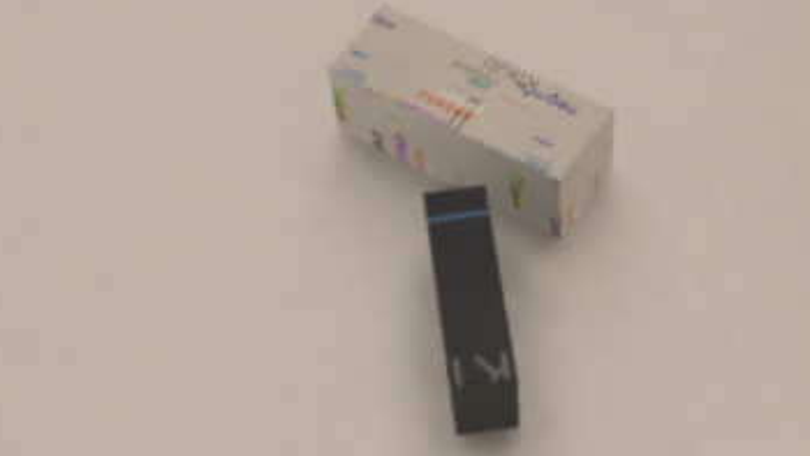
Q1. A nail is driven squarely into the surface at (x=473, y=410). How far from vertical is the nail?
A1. 90 deg.

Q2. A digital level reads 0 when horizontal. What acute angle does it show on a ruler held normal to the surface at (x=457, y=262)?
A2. 90 deg.

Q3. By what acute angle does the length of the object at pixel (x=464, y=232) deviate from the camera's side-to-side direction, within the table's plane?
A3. 84 deg.

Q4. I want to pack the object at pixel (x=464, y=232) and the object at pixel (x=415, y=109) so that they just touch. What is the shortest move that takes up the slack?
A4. 1.1 centimetres.

